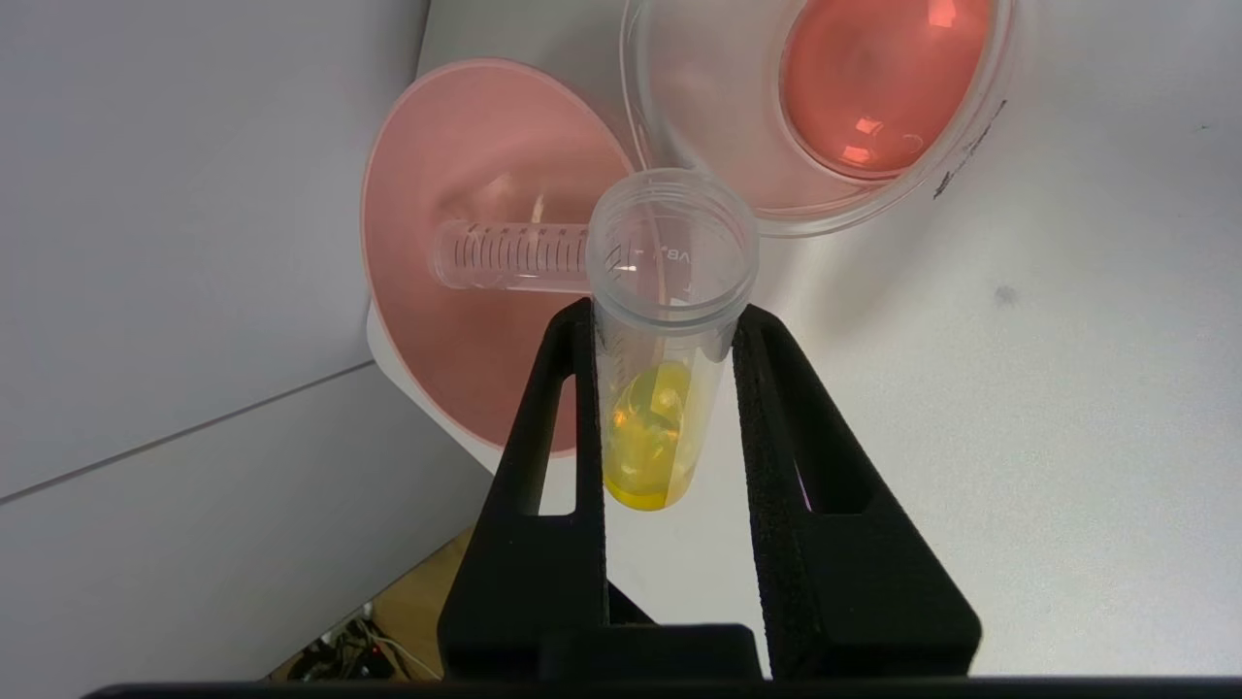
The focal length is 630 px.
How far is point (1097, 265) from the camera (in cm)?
19.5
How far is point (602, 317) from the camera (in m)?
0.120
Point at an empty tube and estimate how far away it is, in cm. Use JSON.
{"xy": [509, 254], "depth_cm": 26.4}
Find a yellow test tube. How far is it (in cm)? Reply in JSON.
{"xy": [661, 340], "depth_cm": 11.5}
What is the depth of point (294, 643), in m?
0.609
